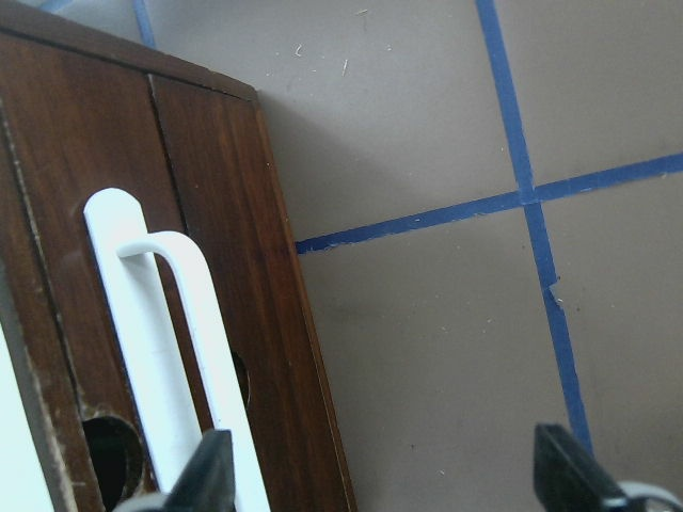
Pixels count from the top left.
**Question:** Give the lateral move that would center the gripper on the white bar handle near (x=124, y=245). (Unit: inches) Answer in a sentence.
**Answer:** The arm's lateral step to align the jaws with the white bar handle near (x=124, y=245) is 3.8 inches left.

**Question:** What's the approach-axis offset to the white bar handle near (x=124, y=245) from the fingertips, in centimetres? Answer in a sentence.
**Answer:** Projected onto the approach axis, the distance from the fingertips to the white bar handle near (x=124, y=245) comes to 3.4 centimetres.

